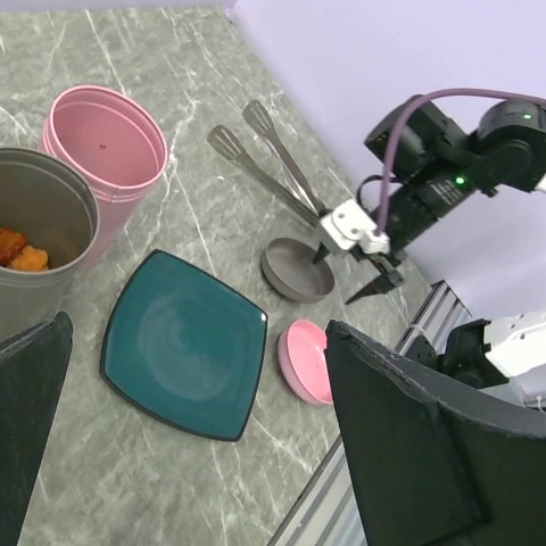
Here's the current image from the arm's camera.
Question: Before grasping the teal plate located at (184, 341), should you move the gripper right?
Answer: Nope.

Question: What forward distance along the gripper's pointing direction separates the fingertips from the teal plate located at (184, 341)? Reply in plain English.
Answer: About 17.6cm, forward only.

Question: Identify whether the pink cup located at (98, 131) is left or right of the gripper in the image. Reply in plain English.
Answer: Should be left.

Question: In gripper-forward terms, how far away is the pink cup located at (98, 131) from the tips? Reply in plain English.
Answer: About 30.7cm along the axis.

